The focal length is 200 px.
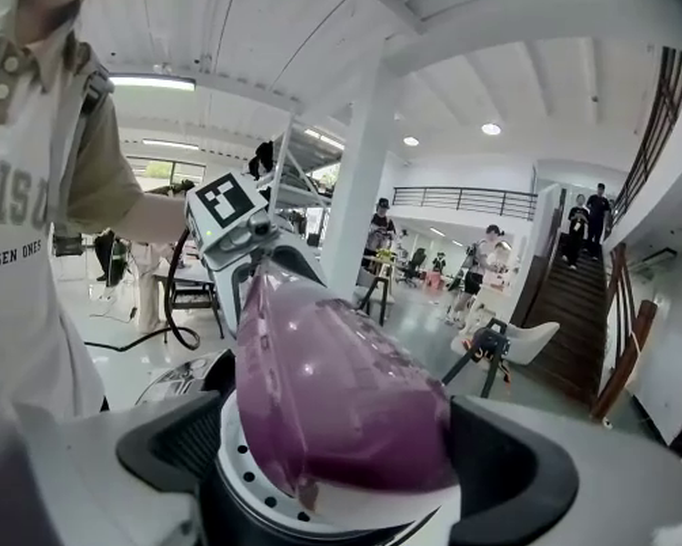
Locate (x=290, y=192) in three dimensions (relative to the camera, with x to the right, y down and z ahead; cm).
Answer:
(-37.0, -60.3, 145.5)

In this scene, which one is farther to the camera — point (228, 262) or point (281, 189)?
point (281, 189)

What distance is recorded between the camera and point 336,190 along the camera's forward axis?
1507mm

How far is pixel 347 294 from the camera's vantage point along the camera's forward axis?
63.19 inches

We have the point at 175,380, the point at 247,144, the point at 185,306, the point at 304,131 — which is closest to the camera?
the point at 175,380

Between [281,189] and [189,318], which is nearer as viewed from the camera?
[281,189]

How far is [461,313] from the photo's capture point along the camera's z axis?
309.2 centimetres

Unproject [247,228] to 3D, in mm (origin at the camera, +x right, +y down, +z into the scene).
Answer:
(-110, -55, 231)

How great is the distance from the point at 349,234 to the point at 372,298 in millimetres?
588

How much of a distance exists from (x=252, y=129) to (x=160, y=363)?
407.1 centimetres

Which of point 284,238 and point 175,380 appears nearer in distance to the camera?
point 175,380

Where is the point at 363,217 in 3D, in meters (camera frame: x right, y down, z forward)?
(0.165, -0.405, 1.490)

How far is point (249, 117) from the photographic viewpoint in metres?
2.90

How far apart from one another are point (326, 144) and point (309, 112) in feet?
4.41

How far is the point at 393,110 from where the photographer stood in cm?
137.6

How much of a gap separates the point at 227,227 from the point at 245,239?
1.10 inches

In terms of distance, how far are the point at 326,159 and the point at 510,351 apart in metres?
2.02

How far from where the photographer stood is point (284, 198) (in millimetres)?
1695

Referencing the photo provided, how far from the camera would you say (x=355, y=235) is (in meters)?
1.50

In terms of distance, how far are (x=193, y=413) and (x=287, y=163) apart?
183.8cm

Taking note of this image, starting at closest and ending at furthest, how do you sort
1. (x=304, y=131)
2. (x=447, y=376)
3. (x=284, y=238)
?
(x=284, y=238), (x=447, y=376), (x=304, y=131)

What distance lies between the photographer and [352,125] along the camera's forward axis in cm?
140.6

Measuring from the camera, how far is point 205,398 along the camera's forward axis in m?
0.06
